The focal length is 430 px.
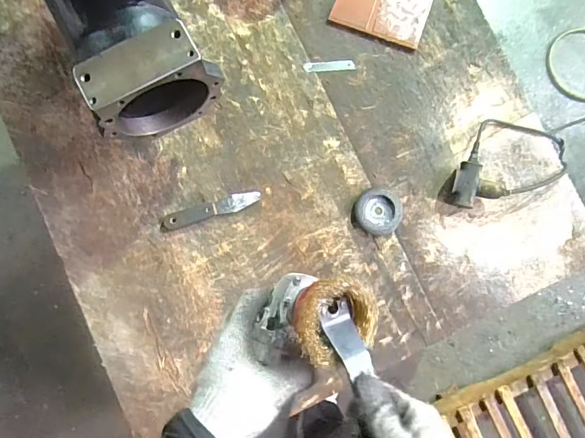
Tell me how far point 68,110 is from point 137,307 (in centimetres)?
38.7

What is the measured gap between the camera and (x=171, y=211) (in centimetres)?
78.8

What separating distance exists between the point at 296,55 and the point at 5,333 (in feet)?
3.681

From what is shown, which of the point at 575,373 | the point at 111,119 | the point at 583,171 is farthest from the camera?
the point at 583,171

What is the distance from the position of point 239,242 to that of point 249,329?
41.9 centimetres

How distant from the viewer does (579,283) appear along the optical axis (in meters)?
1.356

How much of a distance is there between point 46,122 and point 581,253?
40.81 inches

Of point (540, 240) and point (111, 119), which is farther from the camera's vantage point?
point (540, 240)

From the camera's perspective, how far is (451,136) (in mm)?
837

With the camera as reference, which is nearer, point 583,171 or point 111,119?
point 111,119

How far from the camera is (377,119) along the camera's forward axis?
2.707ft

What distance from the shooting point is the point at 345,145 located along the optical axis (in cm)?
82.1

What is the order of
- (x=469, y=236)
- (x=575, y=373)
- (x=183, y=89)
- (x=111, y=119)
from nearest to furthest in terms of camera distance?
(x=111, y=119), (x=183, y=89), (x=469, y=236), (x=575, y=373)

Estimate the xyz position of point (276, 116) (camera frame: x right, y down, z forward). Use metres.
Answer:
(-0.030, -0.196, 0.817)

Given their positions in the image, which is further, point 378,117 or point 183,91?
point 378,117

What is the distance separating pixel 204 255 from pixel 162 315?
12.9 centimetres

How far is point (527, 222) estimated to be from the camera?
2.706 feet

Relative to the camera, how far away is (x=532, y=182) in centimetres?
83.5

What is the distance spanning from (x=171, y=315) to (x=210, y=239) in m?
0.153

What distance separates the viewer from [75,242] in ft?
2.543

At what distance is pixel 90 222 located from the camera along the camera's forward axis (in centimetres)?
78.2

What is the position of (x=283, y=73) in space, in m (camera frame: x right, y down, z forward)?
(-0.017, -0.281, 0.829)

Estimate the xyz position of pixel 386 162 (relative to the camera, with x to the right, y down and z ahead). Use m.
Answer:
(0.182, -0.108, 0.822)
